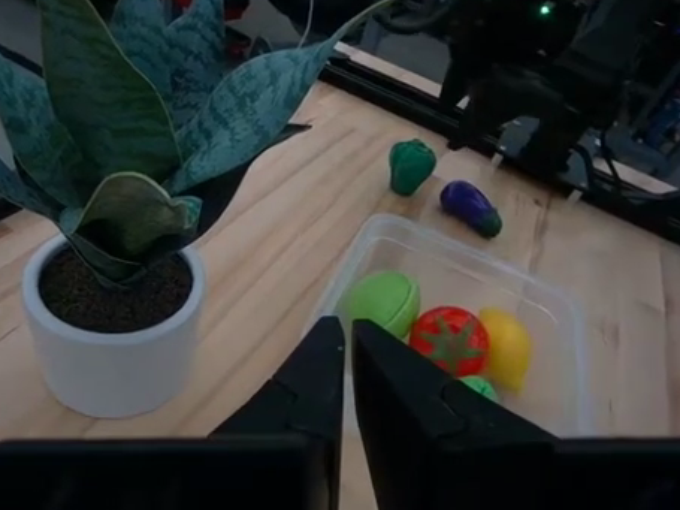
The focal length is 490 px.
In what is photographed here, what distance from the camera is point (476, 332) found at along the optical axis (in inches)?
13.31

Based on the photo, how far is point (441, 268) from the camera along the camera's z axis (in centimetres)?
47.7

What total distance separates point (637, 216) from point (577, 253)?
6.09 inches

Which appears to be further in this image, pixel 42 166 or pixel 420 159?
pixel 420 159

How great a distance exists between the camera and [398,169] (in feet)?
1.746

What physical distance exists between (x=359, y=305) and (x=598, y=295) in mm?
306

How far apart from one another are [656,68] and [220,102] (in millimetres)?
3914

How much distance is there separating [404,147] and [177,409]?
362 mm

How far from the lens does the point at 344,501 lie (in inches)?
11.12

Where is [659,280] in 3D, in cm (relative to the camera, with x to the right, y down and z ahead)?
(36.6, 2.9, 58.0)

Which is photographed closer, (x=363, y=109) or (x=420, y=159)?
(x=420, y=159)

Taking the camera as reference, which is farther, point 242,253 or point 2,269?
point 242,253

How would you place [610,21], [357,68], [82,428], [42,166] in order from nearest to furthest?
[42,166], [82,428], [610,21], [357,68]

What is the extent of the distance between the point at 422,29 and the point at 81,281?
0.323m

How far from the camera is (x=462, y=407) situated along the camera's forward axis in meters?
0.067

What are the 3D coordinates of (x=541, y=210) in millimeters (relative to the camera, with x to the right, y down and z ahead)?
(252, -56, 628)

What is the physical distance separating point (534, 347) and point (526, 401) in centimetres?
6.5

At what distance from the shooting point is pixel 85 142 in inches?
7.60

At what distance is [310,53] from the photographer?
20.1 centimetres

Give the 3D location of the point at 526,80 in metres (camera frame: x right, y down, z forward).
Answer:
(0.149, -0.140, 0.400)

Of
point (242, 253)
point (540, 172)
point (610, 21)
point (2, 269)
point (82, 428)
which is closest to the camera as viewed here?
point (82, 428)

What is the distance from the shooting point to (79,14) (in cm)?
13.7

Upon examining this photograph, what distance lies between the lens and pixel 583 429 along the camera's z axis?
37.9 centimetres
